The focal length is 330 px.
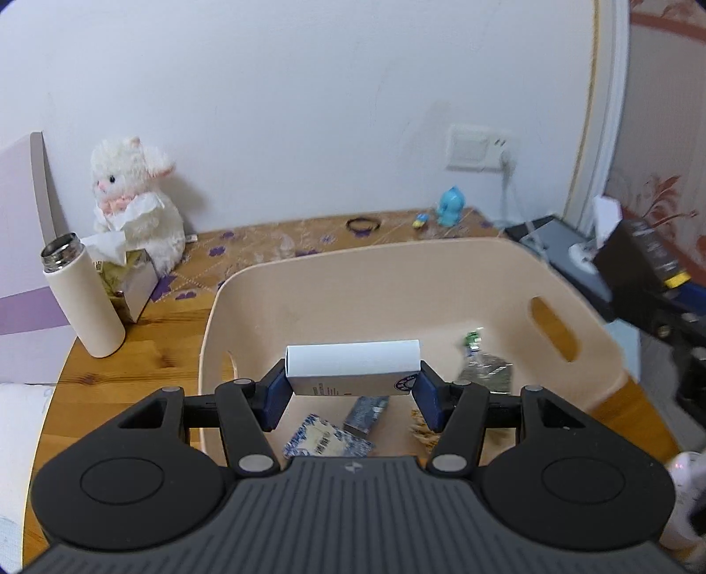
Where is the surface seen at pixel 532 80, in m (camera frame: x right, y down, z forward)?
(0.376, -0.436, 0.518)

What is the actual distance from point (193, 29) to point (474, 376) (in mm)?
620

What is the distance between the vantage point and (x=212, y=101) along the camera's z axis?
442 millimetres

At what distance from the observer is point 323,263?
0.29 metres

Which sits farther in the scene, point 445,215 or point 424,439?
point 445,215

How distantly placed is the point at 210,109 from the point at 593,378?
621mm

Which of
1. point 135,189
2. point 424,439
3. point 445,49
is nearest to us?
point 424,439

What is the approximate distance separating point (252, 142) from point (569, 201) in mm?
793

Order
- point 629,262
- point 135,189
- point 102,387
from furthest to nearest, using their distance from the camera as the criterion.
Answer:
point 135,189 > point 102,387 > point 629,262

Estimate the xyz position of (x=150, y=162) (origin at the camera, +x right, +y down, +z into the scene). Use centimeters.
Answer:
(-30.9, -18.8, 40.3)

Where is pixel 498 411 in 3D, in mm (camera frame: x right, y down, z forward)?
(46, 39, 92)

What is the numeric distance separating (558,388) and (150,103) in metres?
0.69

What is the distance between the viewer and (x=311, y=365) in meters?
0.13

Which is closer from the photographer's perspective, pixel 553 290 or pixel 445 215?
pixel 553 290

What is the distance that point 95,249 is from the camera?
0.35 meters

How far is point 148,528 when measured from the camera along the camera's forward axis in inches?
1.39

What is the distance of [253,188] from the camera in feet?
1.83

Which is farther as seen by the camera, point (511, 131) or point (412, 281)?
point (511, 131)

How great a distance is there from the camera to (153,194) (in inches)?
16.85

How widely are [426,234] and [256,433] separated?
537 mm

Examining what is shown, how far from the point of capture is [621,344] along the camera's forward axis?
1.659 feet

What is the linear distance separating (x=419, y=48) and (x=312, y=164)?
29.1cm

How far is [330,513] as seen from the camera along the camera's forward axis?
0.152ft
